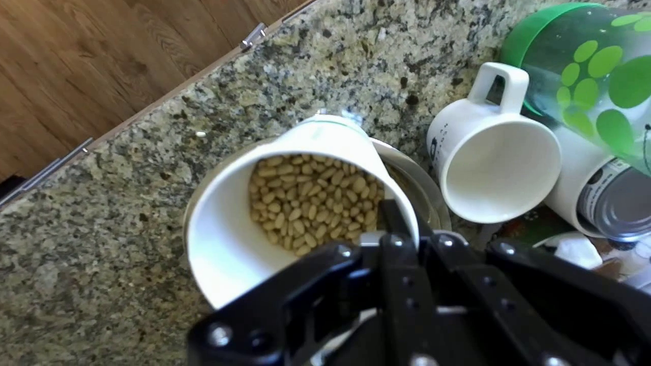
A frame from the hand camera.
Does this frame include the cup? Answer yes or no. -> Yes
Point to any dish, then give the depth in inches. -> x=420, y=178, 12.2 inches
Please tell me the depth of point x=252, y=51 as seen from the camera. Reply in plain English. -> About 13.1 inches.
